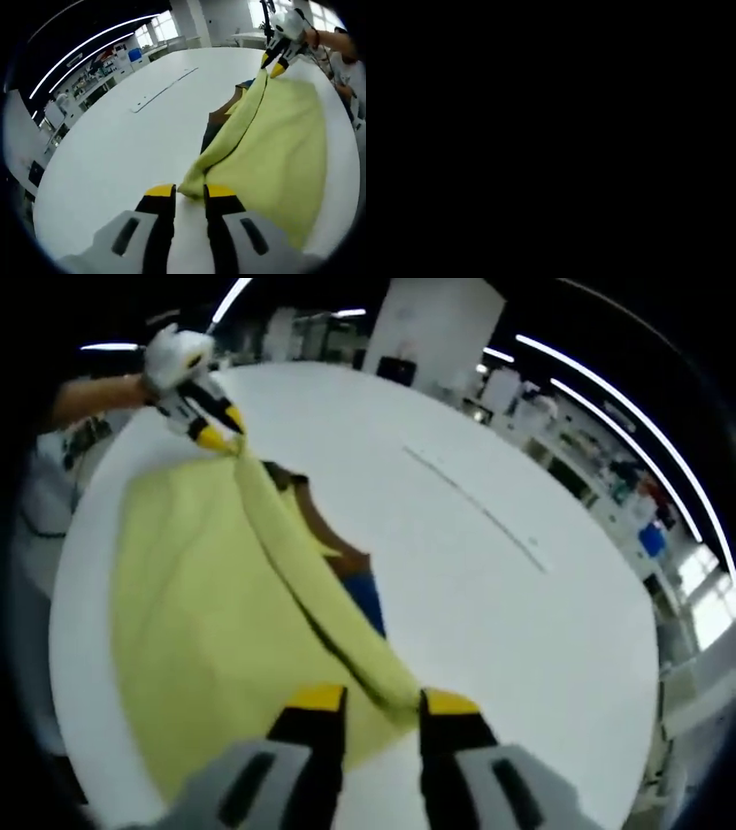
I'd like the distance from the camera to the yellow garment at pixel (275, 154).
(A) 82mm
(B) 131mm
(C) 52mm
(B) 131mm

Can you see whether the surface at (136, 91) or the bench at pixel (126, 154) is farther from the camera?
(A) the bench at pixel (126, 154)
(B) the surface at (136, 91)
(B) the surface at (136, 91)

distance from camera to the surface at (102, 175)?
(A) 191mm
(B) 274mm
(A) 191mm

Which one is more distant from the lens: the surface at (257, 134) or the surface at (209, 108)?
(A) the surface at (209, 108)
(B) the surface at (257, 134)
(A) the surface at (209, 108)

